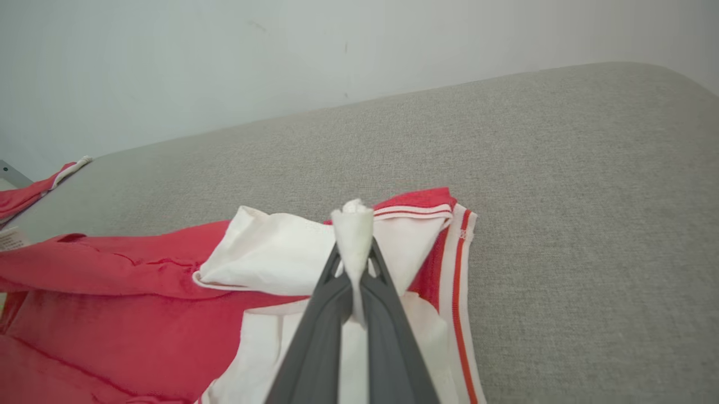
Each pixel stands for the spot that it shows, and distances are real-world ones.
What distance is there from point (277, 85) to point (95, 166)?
0.38 metres

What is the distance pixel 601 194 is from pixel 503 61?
1.484ft

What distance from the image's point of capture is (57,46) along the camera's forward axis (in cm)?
60.4

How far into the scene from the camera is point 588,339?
132mm

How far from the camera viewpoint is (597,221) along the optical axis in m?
0.17

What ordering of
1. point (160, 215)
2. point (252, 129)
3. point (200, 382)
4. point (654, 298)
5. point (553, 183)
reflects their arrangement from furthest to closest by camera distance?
point (252, 129), point (160, 215), point (553, 183), point (200, 382), point (654, 298)

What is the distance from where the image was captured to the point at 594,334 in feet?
0.43

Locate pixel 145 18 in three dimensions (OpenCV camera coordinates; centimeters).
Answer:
(-43.5, -37.4, 54.2)

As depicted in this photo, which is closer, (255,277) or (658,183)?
(255,277)

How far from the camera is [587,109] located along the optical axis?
24.5 centimetres

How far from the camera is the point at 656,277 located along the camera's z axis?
0.14 metres

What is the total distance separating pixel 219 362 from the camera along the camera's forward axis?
169 millimetres

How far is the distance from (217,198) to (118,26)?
1.948 ft

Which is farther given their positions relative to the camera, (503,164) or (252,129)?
(252,129)

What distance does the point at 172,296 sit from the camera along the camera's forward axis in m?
0.20

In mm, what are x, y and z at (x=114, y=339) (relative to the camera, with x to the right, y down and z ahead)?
(-179, 102, 194)

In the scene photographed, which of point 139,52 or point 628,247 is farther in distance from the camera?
point 139,52

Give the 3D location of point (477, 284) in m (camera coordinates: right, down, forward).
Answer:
(0.070, 0.049, 0.161)

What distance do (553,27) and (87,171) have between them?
2.808 feet

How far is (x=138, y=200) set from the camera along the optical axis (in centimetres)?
31.9

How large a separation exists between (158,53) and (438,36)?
60.1 centimetres

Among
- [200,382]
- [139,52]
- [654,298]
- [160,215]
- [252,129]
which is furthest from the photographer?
[139,52]

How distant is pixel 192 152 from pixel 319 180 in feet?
0.73
